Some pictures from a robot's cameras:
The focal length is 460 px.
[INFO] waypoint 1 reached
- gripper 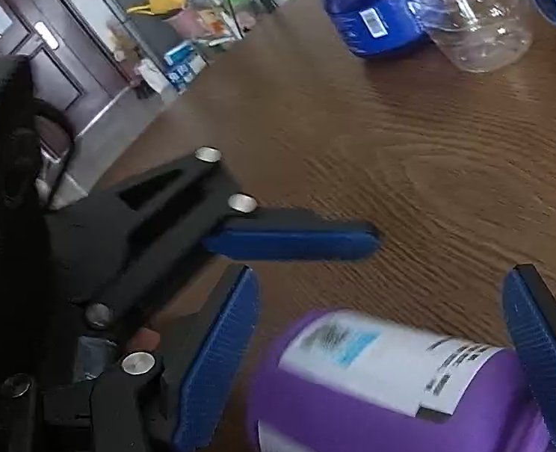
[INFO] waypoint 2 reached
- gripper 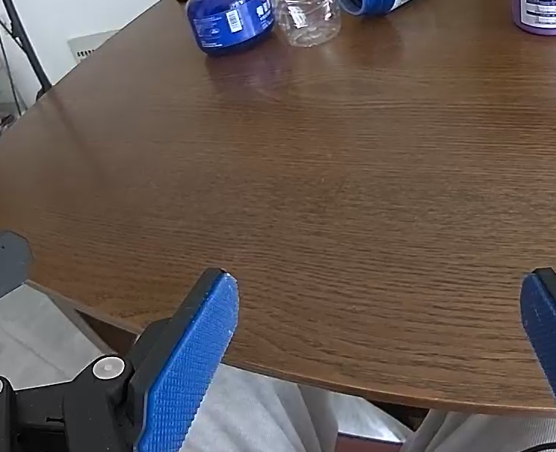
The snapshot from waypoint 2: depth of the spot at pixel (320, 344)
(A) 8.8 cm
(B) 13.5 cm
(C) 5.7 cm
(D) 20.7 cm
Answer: (D)
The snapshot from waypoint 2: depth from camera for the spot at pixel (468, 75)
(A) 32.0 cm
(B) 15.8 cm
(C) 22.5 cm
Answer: (A)
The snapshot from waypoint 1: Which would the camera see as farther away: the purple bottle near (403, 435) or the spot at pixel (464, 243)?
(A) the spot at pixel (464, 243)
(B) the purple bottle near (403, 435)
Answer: (A)
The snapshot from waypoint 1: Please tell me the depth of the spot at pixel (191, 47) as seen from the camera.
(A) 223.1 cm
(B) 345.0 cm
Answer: (A)
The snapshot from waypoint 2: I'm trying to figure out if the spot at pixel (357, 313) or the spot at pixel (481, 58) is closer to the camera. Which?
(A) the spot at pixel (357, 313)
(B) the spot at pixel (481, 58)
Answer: (A)
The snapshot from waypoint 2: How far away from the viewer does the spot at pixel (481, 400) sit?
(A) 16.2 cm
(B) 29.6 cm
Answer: (A)
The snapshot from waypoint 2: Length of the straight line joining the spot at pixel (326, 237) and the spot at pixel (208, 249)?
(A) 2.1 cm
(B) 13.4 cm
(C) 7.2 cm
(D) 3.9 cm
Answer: (C)
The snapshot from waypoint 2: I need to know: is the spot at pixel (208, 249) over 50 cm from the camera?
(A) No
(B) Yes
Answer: (A)
